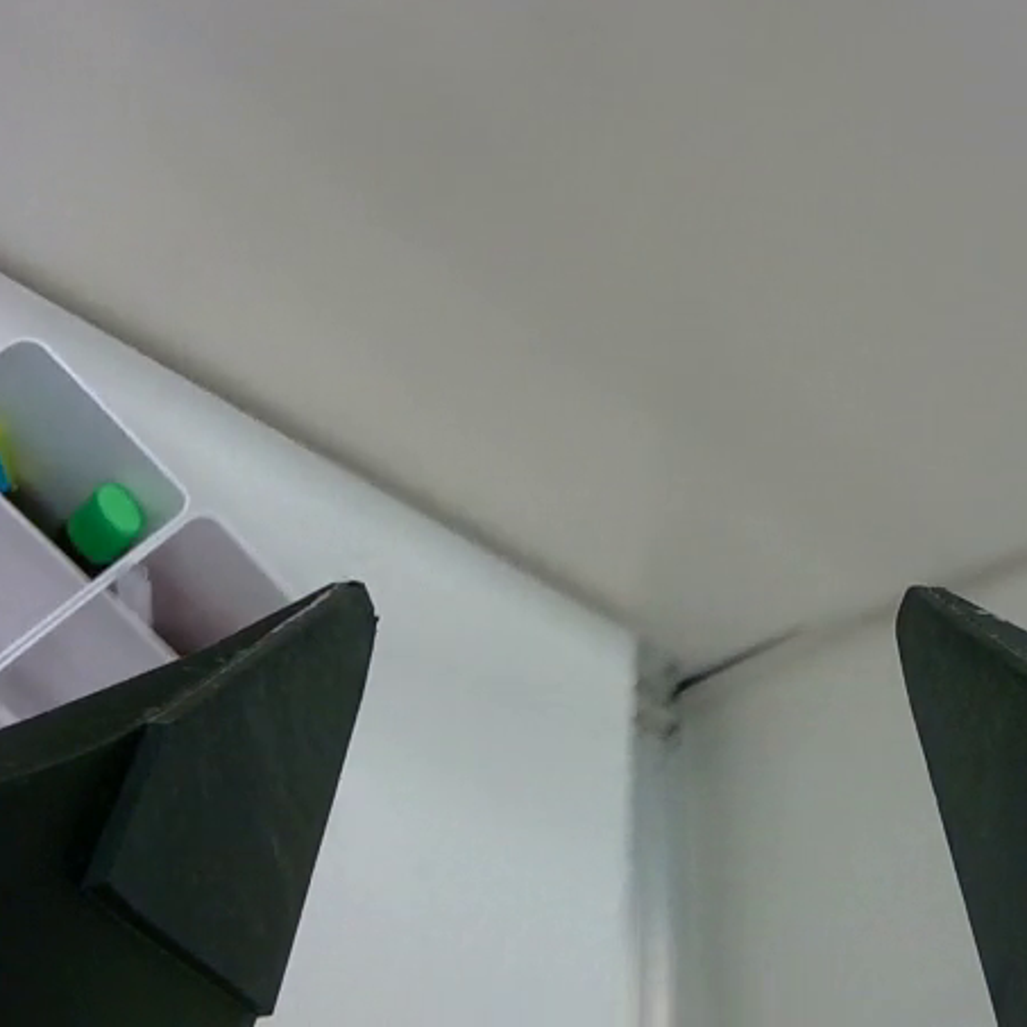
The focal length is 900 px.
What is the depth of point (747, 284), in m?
0.48
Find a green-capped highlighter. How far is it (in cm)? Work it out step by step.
Location: (107, 522)
Edge pixels: (84, 503), (129, 548)
Apparent size = √((129 − 84)² + (548 − 503)²) = 64 px
Physical size ≈ 2.6 cm
Depth = focal length × physical size ÷ apparent size = 900 × 2.6 ÷ 64 = 36.6 cm
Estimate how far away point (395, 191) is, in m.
0.45
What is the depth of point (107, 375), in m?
0.52
